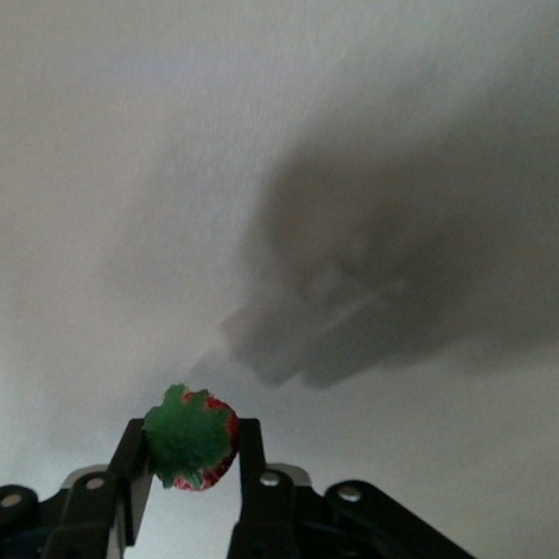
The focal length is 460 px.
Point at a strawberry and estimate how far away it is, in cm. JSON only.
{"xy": [191, 431], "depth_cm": 14.0}
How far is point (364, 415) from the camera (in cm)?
17.1
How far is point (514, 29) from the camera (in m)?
0.100
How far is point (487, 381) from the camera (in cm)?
14.5
